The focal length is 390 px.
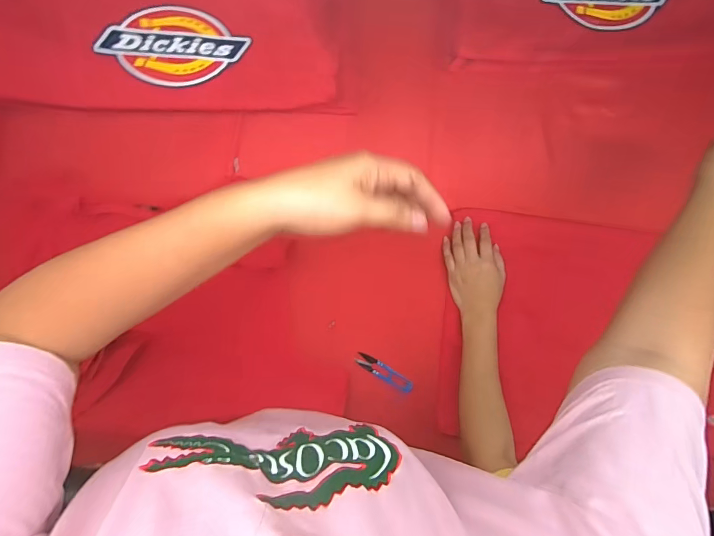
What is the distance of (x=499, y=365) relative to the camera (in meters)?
0.61

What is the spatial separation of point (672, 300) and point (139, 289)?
486mm

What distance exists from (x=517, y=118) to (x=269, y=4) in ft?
1.49

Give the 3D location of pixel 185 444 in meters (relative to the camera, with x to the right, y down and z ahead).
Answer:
(-0.137, 0.142, 0.313)

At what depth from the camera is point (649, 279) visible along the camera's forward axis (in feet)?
1.38

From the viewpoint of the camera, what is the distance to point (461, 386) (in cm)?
58.4

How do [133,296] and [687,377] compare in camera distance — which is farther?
[687,377]

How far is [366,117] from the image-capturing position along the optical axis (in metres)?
0.64

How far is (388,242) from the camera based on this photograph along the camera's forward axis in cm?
64.8

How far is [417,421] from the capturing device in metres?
0.62

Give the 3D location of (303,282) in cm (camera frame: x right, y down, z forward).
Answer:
(-8.8, 2.5, 64.0)

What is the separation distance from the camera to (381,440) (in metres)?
0.35

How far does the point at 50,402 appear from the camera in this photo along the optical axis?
0.27 m

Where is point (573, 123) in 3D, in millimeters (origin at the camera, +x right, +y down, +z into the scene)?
(379, -253, 683)

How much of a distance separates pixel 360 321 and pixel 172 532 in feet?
1.44

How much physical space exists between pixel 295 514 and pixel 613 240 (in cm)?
58.6

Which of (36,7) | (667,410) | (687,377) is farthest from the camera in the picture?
(36,7)

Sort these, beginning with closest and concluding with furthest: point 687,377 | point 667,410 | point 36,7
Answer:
point 667,410 < point 687,377 < point 36,7

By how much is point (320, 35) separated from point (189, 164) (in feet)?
0.98

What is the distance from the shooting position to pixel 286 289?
636 mm

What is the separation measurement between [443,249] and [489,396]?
0.784ft

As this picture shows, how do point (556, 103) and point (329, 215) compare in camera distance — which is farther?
point (556, 103)

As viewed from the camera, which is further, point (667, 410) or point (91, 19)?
point (91, 19)
